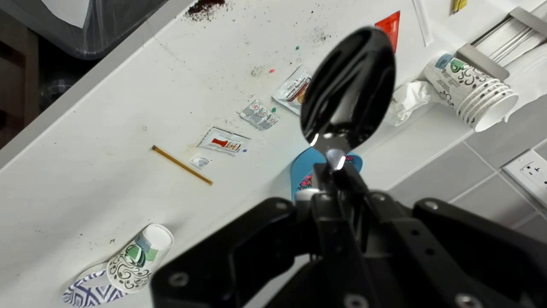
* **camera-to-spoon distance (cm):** 15.3
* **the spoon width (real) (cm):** 6.0
